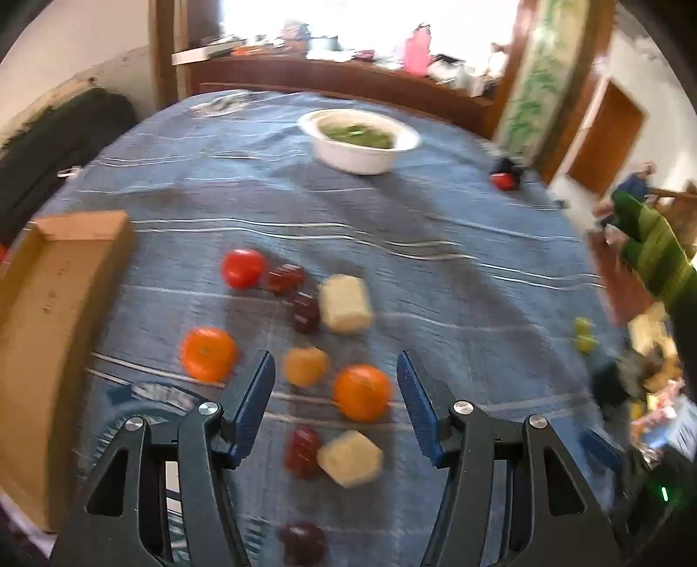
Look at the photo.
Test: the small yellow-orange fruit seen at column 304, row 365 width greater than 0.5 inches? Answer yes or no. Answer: Yes
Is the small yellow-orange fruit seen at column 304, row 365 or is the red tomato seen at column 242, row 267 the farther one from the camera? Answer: The red tomato, I'd say.
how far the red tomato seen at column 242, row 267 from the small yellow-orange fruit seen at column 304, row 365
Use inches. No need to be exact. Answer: roughly 4 inches
